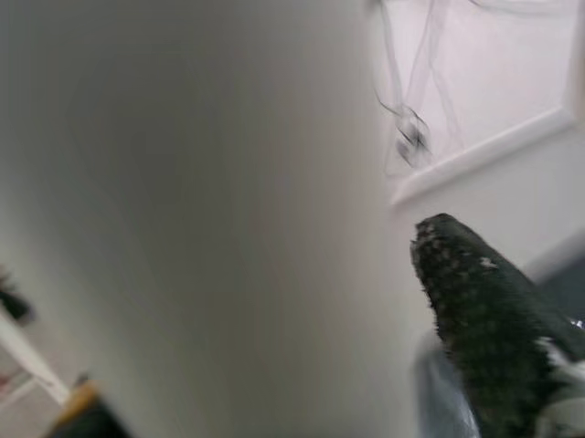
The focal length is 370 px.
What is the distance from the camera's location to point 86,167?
8.8 cm

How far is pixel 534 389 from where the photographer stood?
63 millimetres

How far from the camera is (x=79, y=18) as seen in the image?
0.269 ft

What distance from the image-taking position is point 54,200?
9.1 centimetres

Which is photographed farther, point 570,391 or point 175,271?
point 175,271

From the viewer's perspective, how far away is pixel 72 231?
0.304 feet

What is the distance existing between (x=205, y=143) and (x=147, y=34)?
0.090 ft

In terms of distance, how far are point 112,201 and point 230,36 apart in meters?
0.049

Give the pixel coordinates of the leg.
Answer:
[182,209]

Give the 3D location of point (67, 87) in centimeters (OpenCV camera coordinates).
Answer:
(-5.3, -3.0, 8.5)

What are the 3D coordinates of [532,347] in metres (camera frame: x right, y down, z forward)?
(0.041, 0.022, 0.064)

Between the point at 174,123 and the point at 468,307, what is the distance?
0.250ft

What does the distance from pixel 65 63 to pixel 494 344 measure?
4.25 inches

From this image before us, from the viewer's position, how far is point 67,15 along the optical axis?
82 millimetres

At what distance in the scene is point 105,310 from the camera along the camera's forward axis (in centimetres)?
9.6

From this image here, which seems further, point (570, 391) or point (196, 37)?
point (196, 37)

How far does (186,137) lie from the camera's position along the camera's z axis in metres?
0.089
